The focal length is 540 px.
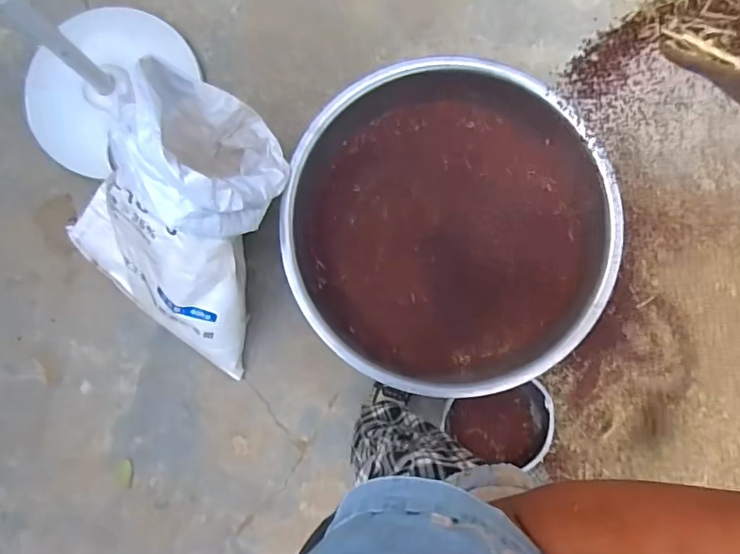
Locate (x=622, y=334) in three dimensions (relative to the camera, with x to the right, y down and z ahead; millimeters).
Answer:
(608, 138, 1302)

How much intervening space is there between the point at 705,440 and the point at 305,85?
1306 mm

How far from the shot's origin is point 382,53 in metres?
1.386

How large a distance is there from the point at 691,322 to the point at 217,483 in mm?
1211

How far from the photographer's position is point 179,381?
131.7 centimetres

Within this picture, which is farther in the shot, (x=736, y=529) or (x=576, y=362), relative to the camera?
(x=576, y=362)

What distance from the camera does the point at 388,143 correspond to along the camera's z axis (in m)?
1.294

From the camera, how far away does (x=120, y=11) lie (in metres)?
1.272

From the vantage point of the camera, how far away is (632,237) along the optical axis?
1.331 meters

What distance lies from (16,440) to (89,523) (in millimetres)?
280

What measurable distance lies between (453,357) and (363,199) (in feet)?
1.379

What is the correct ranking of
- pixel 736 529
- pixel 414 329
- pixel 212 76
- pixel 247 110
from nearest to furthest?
pixel 736 529 → pixel 247 110 → pixel 414 329 → pixel 212 76

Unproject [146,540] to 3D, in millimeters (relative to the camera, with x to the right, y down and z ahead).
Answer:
(-549, 648, 1330)

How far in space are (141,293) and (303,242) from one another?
1.318ft

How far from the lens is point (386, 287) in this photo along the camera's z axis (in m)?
1.226

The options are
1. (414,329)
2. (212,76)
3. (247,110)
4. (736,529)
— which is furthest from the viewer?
(212,76)

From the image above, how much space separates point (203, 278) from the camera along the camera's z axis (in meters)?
1.031

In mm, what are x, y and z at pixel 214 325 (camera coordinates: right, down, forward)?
(-332, 103, 1155)

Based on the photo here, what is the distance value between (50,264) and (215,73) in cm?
63.5

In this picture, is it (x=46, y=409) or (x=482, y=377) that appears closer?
(x=482, y=377)

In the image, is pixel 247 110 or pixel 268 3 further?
pixel 268 3

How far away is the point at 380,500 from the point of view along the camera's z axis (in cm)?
28.9

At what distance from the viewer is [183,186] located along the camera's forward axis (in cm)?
81.4
